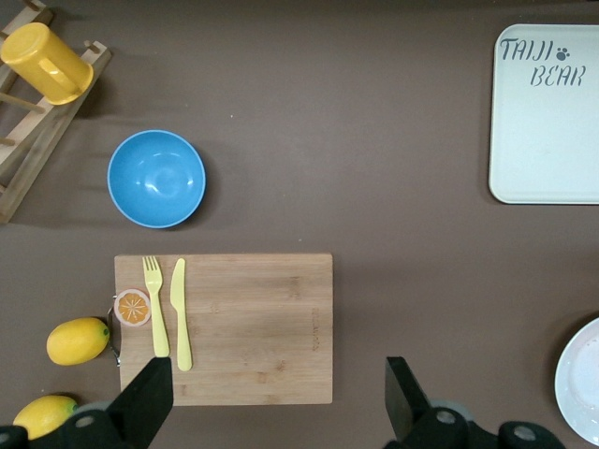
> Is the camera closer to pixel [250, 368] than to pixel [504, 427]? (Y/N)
N
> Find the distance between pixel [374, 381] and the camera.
22.7 inches
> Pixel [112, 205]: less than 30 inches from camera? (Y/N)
Y
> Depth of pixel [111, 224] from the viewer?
21.9 inches
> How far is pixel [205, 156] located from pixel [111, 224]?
7.1 inches
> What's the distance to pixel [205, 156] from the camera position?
21.7 inches
